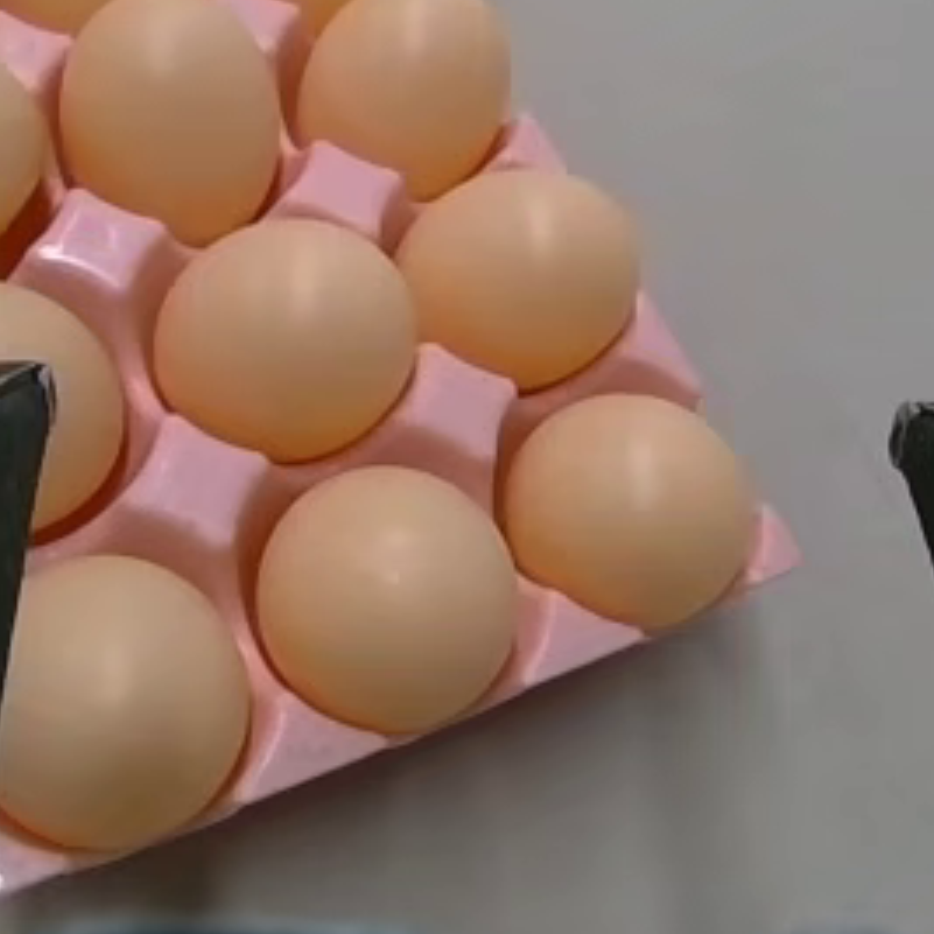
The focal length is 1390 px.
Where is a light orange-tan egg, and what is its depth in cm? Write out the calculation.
Location: (285, 327)
Endpoints: (175, 280), (400, 392)
Span in the image = sqrt((400 - 175)^2 + (392 - 280)^2) = 251 px
Physical span: about 4.1 cm
Depth = focal length * physical span / span in the image = 1390 * 4.1 / 251 = 22.7 cm
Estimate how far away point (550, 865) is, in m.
0.215
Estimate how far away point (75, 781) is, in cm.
18.0
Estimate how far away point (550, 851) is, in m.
0.216
